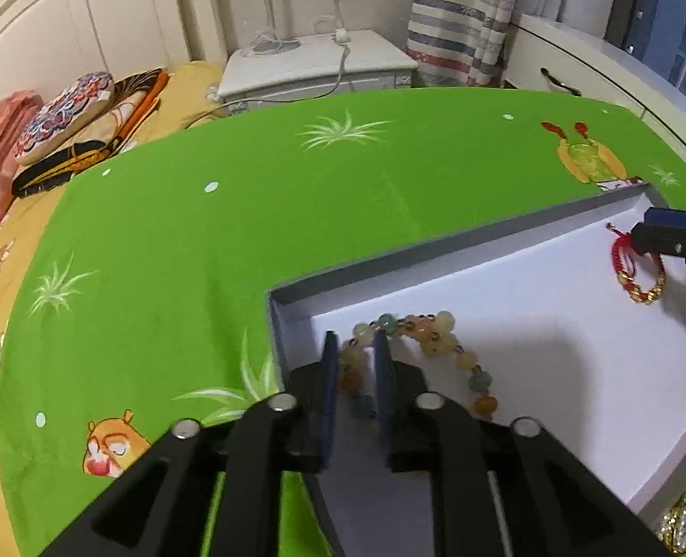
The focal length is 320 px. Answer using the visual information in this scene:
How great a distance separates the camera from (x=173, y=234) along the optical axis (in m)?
0.19

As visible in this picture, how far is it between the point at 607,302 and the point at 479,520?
0.546 feet

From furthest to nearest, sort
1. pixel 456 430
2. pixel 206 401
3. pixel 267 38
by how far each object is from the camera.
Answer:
1. pixel 267 38
2. pixel 206 401
3. pixel 456 430

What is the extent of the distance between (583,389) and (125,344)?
245 mm

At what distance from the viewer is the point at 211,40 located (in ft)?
2.53

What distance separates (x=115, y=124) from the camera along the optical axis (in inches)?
22.59

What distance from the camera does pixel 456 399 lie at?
12.3 centimetres

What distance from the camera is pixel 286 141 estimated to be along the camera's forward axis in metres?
0.23

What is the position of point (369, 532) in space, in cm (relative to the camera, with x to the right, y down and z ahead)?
(0.9, 10.2, 9.7)

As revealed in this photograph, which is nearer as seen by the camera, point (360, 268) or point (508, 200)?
point (360, 268)

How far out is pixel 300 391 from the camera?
9.3cm

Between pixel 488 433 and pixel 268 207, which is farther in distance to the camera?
pixel 268 207

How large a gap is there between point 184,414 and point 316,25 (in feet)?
3.88

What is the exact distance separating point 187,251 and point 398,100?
9.03 inches

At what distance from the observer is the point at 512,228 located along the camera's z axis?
0.14 metres

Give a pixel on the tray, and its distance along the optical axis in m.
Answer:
(512, 234), 0.149 m

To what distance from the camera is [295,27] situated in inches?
32.82

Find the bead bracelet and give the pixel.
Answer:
(424, 363)

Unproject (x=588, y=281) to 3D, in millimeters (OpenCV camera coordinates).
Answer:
(146, 3, 148)
